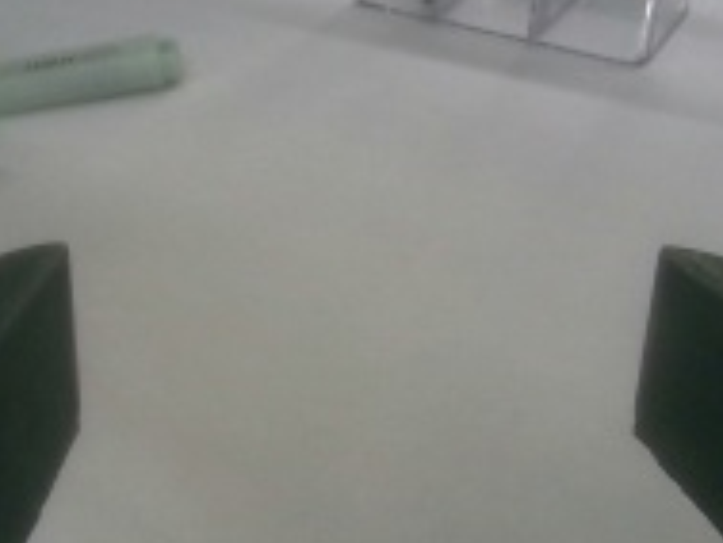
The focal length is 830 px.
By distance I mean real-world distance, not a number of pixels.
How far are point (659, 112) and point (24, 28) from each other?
0.27m

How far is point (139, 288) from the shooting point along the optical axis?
0.23 m

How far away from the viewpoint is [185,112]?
301 mm

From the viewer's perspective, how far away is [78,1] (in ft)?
1.24

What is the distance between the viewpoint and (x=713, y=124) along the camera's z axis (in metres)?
0.28

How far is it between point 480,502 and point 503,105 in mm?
158

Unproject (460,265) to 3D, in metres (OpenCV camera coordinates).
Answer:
(0.027, -0.002, 0.237)

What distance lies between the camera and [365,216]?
0.25 m

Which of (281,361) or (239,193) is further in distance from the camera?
(239,193)

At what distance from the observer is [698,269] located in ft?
0.31

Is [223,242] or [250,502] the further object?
[223,242]

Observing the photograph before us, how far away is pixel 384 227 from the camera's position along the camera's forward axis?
250 mm

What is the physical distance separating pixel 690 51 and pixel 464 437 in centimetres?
19.8

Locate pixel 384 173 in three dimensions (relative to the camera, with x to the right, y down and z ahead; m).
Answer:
(0.007, -0.032, 0.269)

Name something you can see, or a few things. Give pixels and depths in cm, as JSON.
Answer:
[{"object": "highlighter", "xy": [28, 70], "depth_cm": 30.3}]

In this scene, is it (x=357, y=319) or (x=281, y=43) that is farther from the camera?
(x=281, y=43)

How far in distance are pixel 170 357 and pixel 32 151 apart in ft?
0.39

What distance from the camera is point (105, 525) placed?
18.0cm
